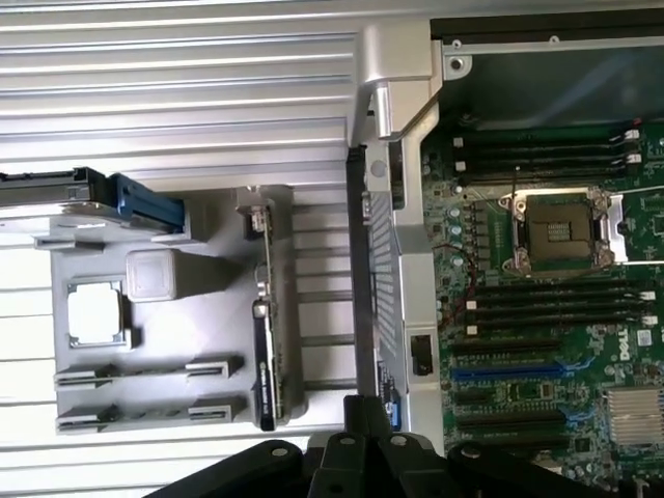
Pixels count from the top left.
- camera range to the socket at <560, 227> (mm): 353
- larger camera distance pixel <396, 129> or pixel <603, 118>: pixel <603, 118>
- estimated depth of pixel <343, 461> (mm): 97
- estimated 3D distance, pixel <491, 60> to the socket at <560, 227> (mm): 196
- pixel <491, 60> distance to camera (mm): 215
- pixel <17, 78> distance from viewpoint (mm): 382
- pixel <155, 420> depth (from camera) (mm): 347
